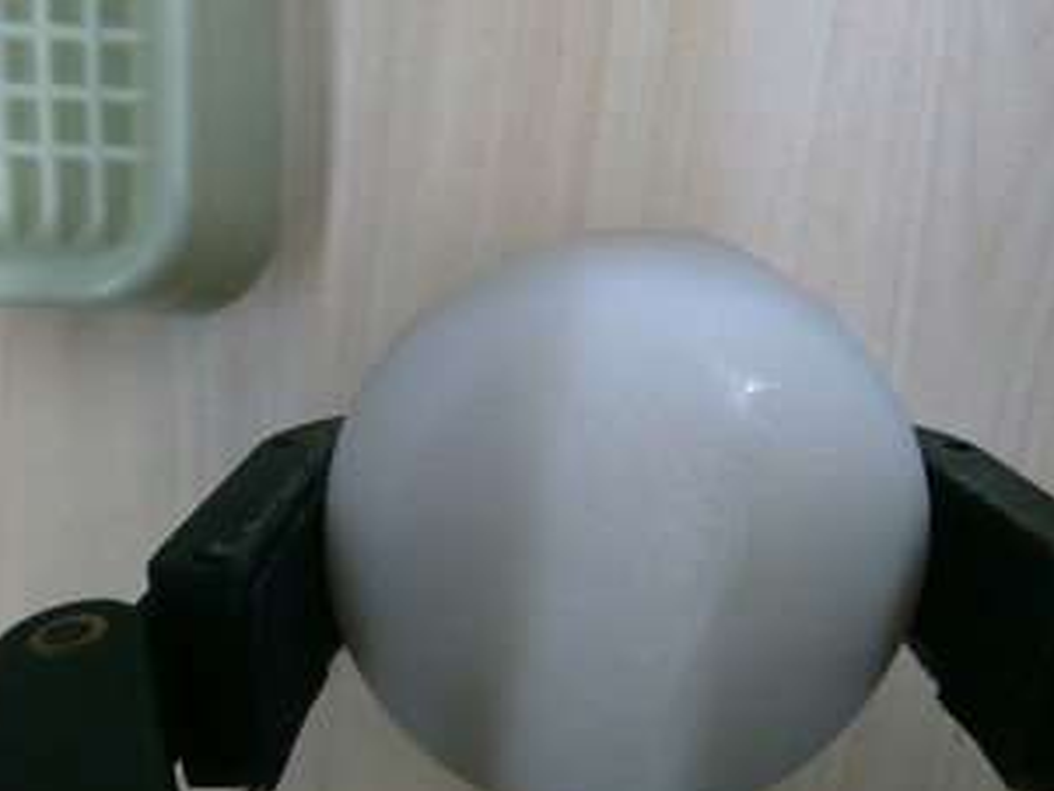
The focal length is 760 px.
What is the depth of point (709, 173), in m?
0.146
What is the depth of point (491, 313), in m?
0.074
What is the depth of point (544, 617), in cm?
7.5
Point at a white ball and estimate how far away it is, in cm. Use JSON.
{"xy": [628, 505], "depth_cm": 7.3}
